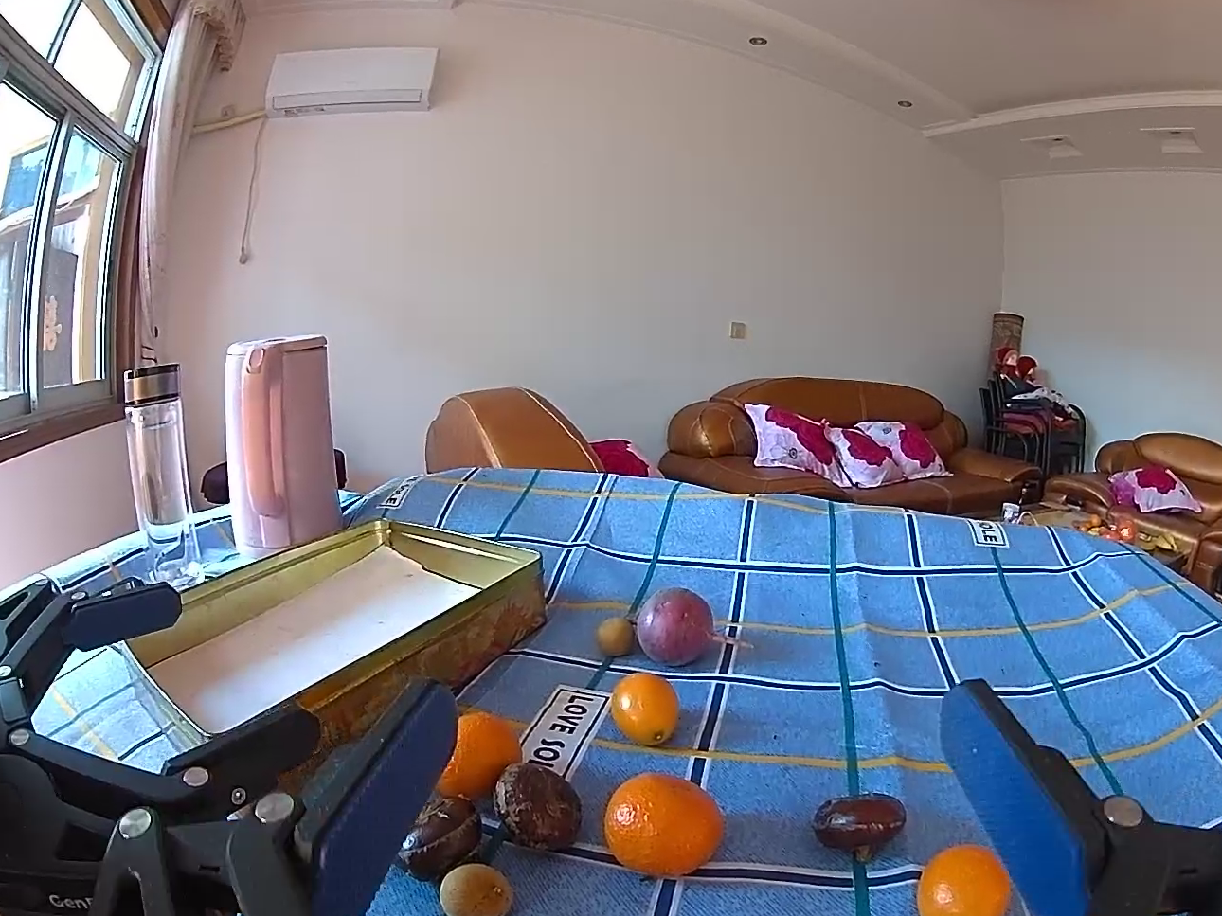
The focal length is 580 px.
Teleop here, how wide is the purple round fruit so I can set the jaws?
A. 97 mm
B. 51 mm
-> B
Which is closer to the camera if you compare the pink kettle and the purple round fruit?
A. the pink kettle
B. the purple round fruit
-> B
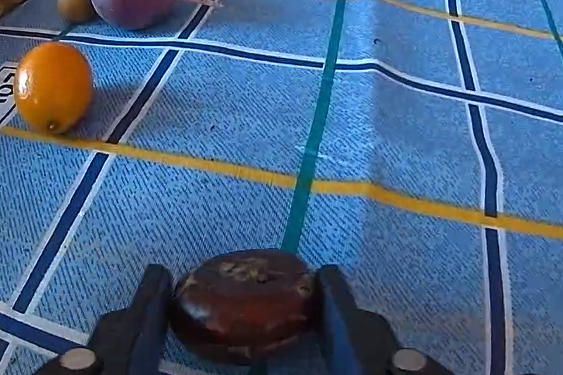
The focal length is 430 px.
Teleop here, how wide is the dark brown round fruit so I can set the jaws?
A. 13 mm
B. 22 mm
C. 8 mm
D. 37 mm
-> D
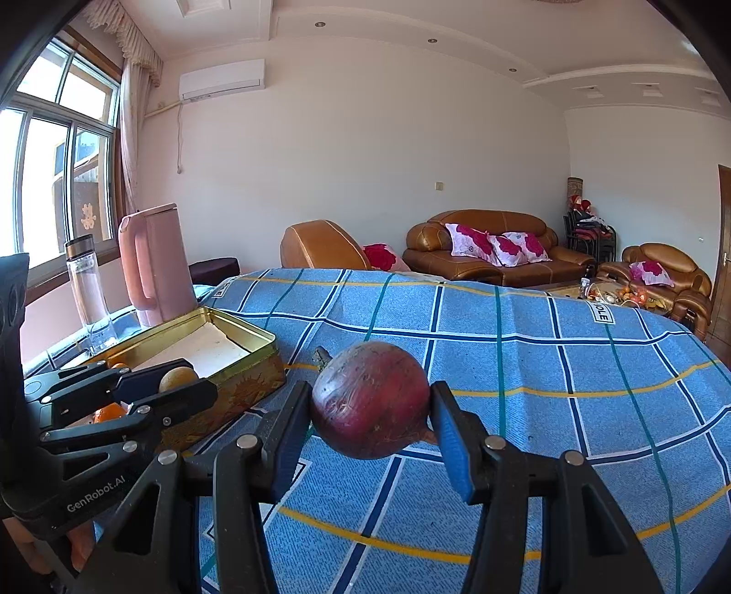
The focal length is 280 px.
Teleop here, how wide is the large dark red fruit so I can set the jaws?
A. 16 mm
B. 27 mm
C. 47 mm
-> C
